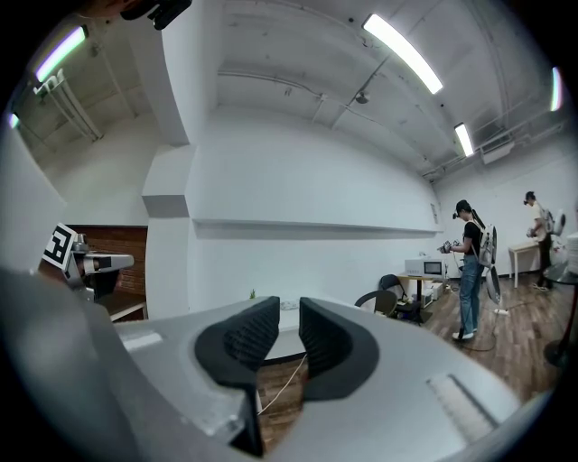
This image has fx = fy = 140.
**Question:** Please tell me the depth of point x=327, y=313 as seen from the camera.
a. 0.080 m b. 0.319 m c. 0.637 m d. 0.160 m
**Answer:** a

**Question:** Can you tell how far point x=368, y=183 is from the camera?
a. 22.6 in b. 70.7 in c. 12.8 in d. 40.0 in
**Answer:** b

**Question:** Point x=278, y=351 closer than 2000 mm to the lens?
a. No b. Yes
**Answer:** b

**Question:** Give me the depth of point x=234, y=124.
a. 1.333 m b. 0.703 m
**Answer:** a

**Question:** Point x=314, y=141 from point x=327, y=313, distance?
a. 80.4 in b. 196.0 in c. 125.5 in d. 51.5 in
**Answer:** a

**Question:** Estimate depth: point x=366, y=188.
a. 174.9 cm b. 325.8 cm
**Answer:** a

